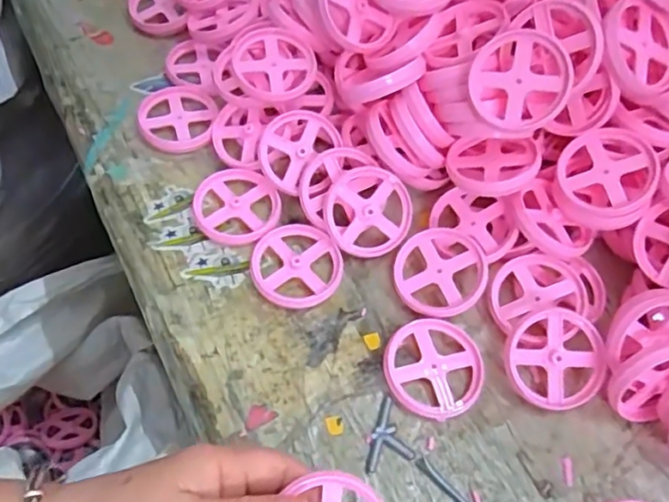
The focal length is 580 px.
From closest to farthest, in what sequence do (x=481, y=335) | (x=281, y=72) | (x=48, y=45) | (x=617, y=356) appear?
(x=617, y=356)
(x=481, y=335)
(x=281, y=72)
(x=48, y=45)

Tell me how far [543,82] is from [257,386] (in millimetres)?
273

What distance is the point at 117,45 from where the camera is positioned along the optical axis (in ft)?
1.744

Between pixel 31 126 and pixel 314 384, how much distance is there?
1.737ft

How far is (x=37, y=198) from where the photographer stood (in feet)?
2.598

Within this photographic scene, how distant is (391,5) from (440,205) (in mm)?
153

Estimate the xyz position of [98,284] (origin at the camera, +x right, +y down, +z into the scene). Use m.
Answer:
(-0.248, 0.035, 0.608)

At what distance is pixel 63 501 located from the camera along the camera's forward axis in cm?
26.4

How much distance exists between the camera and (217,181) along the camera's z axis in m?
0.445

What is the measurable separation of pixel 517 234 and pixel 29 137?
1.932 feet

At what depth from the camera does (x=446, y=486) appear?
348 mm

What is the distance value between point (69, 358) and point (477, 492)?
17.33 inches

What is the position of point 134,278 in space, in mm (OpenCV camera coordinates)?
(-140, 19, 405)

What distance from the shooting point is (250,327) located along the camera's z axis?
1.292 feet

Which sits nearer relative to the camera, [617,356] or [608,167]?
[617,356]

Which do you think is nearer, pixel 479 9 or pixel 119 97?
pixel 479 9

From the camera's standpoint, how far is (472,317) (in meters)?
0.412

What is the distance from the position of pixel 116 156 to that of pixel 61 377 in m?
0.284

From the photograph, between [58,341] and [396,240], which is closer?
[396,240]

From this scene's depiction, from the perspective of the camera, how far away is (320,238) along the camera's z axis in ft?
1.400

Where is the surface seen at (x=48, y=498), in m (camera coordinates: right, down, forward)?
(-0.131, 0.113, 0.265)

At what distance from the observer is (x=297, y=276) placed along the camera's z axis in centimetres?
41.2

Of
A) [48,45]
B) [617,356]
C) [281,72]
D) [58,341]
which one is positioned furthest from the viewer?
[58,341]
